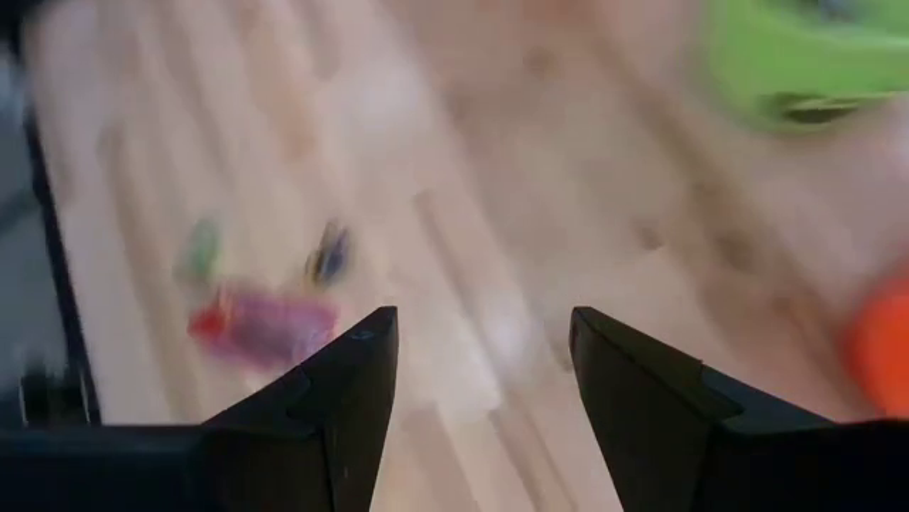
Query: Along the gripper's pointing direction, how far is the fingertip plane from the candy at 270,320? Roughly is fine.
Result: 22 centimeters or so.
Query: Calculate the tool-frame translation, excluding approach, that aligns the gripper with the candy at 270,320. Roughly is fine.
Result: It's 15 centimeters to the left and 11 centimeters down.
